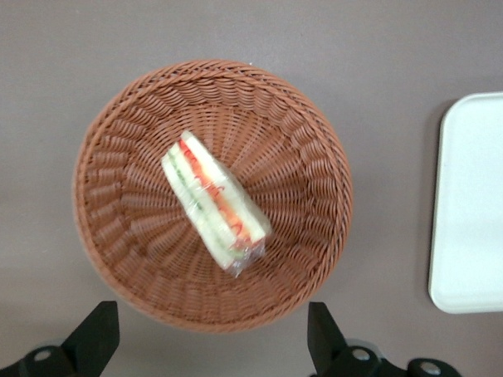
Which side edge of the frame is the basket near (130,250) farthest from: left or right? right
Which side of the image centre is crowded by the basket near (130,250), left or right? left
